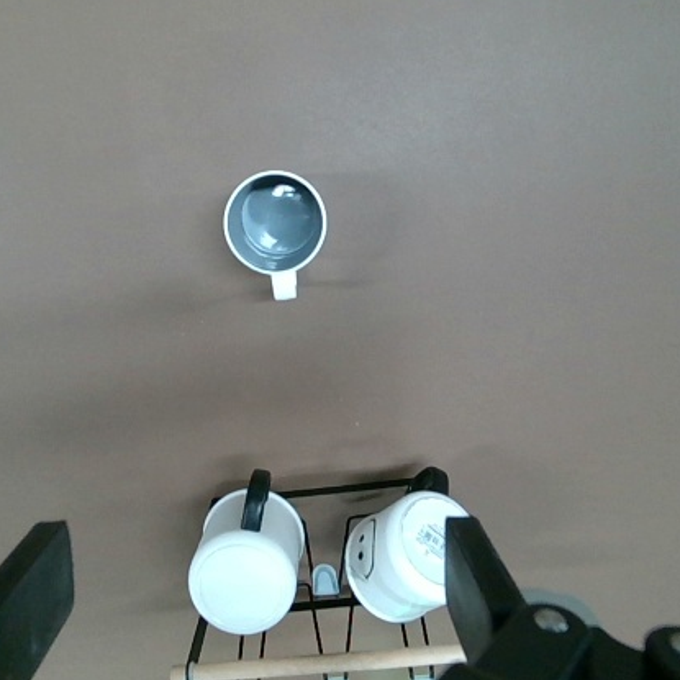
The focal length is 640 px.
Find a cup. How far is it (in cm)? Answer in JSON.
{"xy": [272, 213], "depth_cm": 58.9}
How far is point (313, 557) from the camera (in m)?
0.664
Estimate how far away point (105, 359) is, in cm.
62.7
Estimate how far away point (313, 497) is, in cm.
65.2
